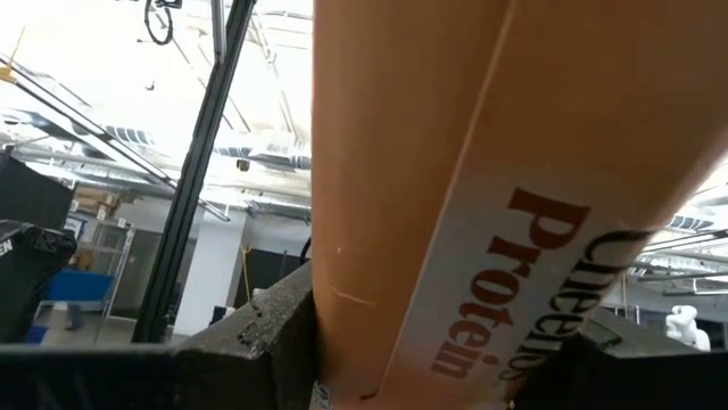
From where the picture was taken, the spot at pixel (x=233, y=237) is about 4.8 m away.
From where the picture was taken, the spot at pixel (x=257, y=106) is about 3.6 m away.
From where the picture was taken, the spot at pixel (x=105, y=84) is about 3.3 m away.
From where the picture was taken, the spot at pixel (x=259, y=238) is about 4.9 m away.
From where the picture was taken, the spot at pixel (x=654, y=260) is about 4.4 m away.
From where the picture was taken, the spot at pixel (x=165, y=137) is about 3.9 m away.
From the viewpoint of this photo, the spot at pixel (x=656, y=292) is 4.5 m away.
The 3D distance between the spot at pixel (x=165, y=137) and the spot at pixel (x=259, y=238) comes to 1.7 m.
